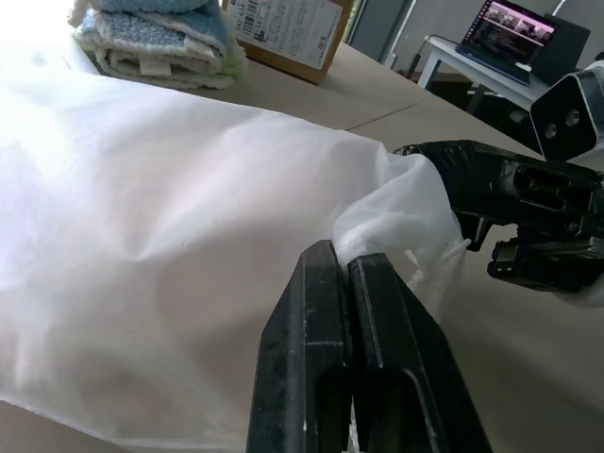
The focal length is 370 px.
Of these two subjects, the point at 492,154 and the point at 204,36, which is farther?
the point at 204,36

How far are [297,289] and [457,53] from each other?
1.394 meters

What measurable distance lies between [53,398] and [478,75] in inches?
54.06

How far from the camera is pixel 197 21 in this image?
0.294 metres

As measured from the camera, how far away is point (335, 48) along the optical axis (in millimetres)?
407

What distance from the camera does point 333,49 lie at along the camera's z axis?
0.407 meters

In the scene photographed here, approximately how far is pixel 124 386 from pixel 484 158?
0.444 ft

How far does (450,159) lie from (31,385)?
145 millimetres

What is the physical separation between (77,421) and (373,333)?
0.087m

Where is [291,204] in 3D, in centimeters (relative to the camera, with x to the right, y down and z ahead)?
(-0.4, -0.7, 10.7)

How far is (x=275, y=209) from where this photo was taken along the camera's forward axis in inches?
4.11

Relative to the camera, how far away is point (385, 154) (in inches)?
5.05

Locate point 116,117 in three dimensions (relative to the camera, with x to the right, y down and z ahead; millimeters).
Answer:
(-64, -38, 125)

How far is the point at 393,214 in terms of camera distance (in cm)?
9.6

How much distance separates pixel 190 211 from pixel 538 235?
132 millimetres

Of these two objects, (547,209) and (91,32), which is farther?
(91,32)

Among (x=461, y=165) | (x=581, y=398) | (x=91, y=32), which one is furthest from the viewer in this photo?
(x=91, y=32)

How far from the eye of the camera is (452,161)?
0.133 m

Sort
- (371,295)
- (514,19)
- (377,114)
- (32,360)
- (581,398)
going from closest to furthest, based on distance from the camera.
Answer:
(371,295)
(32,360)
(581,398)
(377,114)
(514,19)

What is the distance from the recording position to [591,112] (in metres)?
0.161

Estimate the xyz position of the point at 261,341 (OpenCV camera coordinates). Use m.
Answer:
(-0.007, 0.020, 0.064)

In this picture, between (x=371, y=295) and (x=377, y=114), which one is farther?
(x=377, y=114)

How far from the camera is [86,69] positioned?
25.5cm
